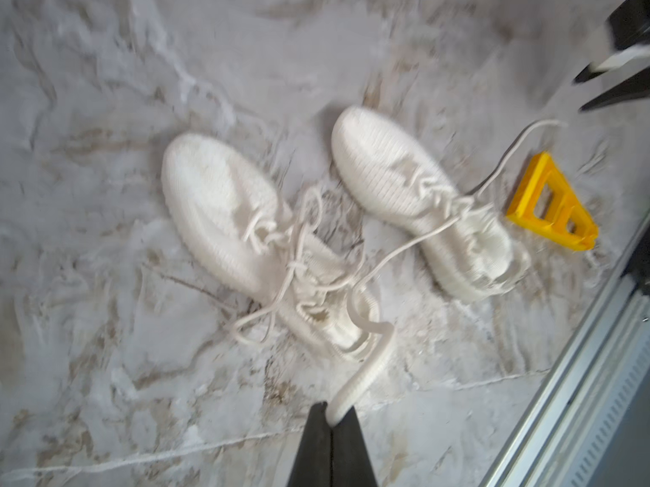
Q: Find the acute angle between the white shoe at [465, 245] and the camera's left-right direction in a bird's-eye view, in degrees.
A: 42
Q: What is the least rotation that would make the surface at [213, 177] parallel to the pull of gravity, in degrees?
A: 85
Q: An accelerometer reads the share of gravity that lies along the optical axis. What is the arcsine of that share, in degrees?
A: 74
